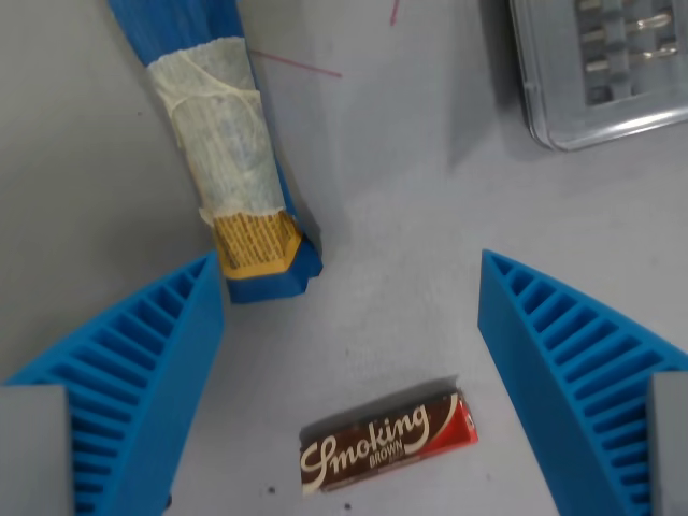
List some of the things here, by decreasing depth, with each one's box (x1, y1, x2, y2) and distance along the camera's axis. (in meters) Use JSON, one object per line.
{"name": "brown rolling paper pack", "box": [300, 391, 478, 496], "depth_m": 0.270}
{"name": "clear plastic case", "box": [512, 0, 688, 150], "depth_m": 0.217}
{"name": "blue wrapped package", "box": [109, 0, 322, 303], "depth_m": 0.198}

